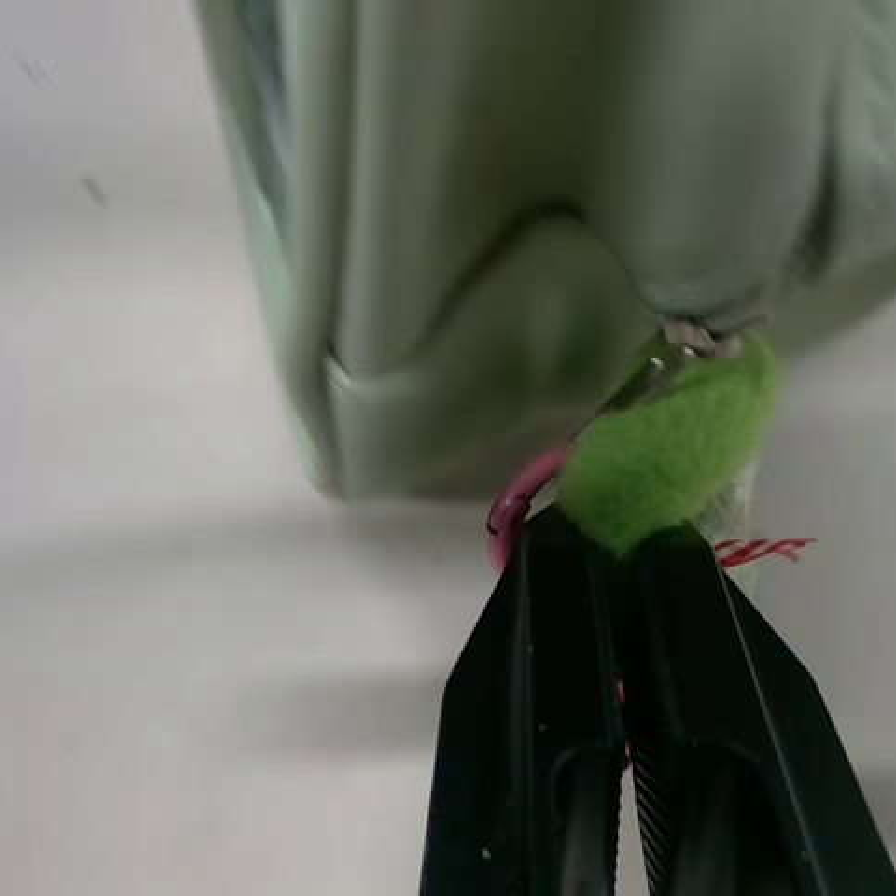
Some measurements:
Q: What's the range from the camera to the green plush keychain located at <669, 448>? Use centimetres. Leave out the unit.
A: 7.4
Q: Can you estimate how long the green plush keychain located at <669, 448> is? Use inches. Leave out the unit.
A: 1.0
